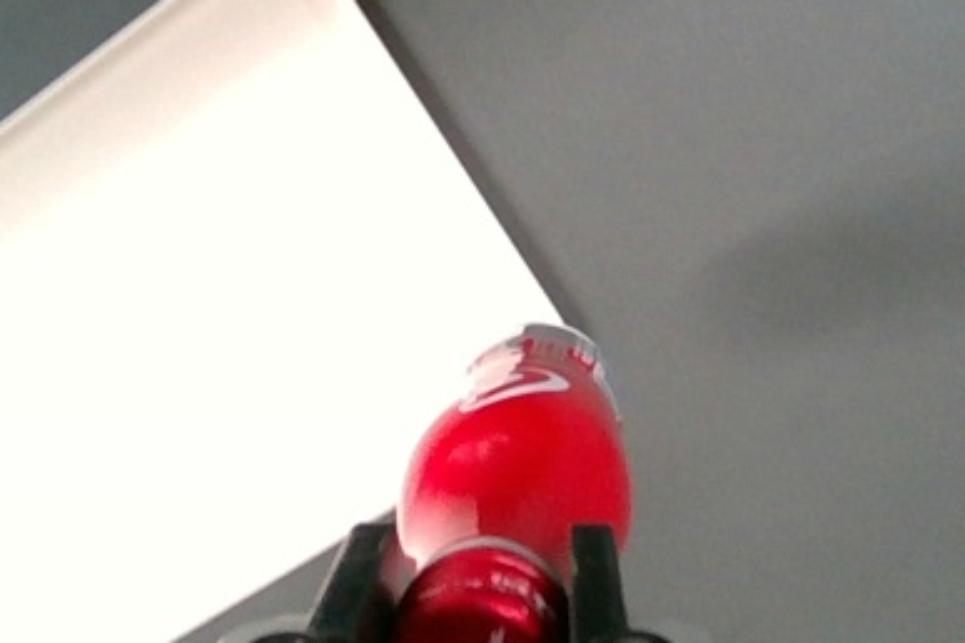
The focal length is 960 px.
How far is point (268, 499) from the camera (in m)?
0.486
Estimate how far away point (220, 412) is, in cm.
48.3
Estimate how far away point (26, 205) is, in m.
0.483
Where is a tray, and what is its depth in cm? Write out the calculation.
Pixel: (148, 322)
Opposite edges: (15, 115), (316, 552)
Size in the image = sqrt((316 - 15)^2 + (552 - 115)^2) = 531 px
Actual size ≈ 26.7 cm
Depth = focal length * actual size / size in the image = 960 * 26.7 / 531 = 48.3 cm
